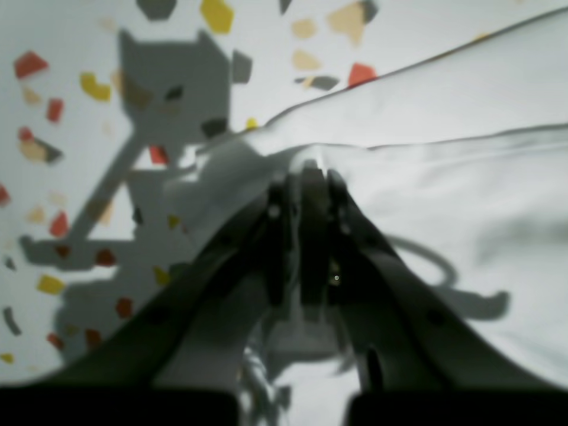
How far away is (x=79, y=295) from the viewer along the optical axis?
16.5cm

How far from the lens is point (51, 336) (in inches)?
6.78

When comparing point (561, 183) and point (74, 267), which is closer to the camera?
point (561, 183)

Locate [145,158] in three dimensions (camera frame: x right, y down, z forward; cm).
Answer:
(-6.1, -2.4, 14.7)

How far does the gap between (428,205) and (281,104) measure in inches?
2.92

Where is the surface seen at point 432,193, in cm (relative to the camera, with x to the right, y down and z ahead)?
(6.0, -0.8, 12.7)

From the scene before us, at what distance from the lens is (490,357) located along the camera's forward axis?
0.175ft

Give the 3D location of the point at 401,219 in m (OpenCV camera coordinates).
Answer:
(0.050, 0.003, 0.133)

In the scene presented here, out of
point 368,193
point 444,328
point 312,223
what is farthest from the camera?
point 368,193

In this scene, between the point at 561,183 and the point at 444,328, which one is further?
the point at 561,183

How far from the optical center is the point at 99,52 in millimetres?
140

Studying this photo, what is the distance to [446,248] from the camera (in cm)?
13.3

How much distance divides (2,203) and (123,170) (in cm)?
6.3

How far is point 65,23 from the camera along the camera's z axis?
0.139 meters

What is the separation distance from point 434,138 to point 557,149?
0.047 metres

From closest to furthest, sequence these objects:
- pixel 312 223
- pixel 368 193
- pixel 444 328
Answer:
pixel 444 328 → pixel 312 223 → pixel 368 193

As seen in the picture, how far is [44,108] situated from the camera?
5.81 inches

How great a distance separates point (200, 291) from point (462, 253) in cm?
11.3

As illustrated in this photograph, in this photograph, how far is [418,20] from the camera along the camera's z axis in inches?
4.87

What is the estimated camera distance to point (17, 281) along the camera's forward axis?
0.168 m

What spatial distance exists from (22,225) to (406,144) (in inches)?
7.10

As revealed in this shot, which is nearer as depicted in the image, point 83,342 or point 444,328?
point 444,328

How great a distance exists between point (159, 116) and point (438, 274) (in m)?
0.139
